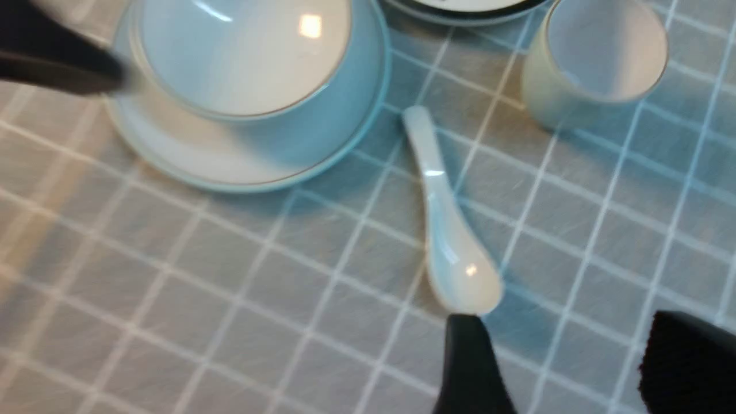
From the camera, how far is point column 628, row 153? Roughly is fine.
368 mm
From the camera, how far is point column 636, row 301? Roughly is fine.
347 mm
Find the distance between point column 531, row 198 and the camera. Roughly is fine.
355 mm
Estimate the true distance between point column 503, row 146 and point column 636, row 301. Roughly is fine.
135 mm
